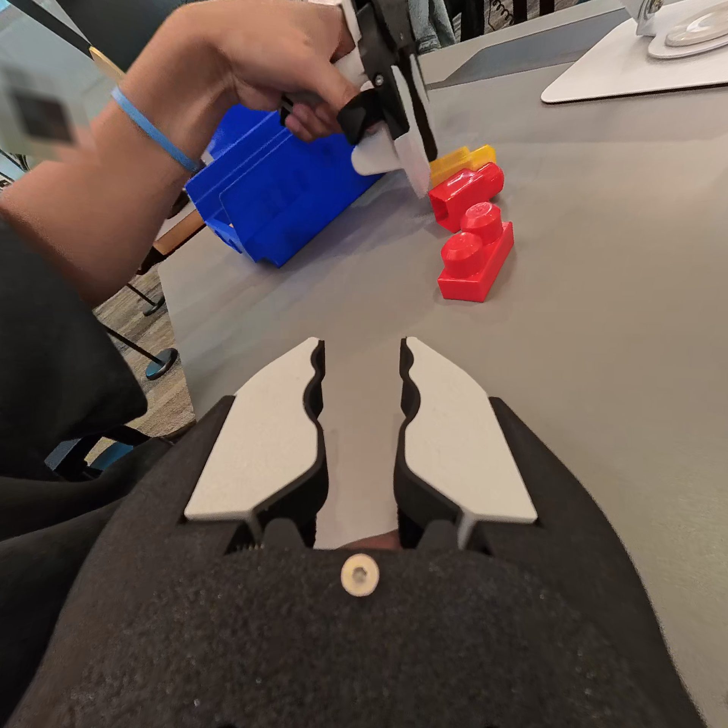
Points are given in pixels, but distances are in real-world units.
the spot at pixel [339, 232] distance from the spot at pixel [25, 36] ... 515.5cm
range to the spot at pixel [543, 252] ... 21.7cm
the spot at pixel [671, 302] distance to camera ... 16.1cm
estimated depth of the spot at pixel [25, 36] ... 297.4cm
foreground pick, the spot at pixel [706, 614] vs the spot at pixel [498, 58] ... The spot at pixel [706, 614]
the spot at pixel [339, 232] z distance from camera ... 37.6cm
